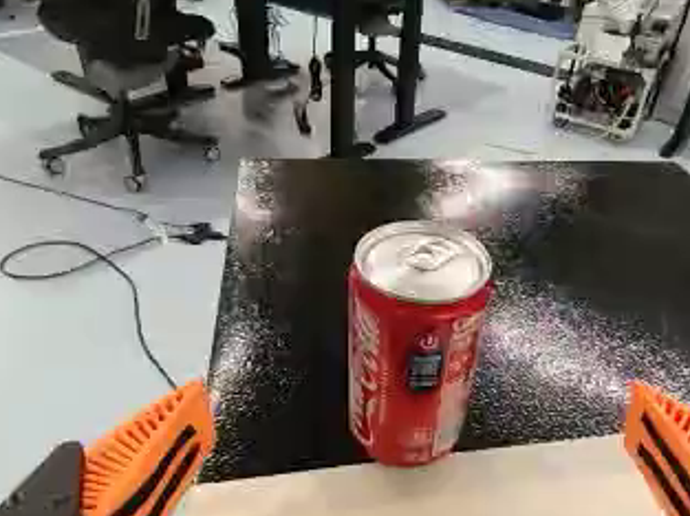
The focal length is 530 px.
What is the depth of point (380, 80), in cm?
336.7
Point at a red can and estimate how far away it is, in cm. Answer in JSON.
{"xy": [419, 274], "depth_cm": 20.4}
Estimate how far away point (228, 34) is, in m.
3.78
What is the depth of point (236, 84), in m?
3.01
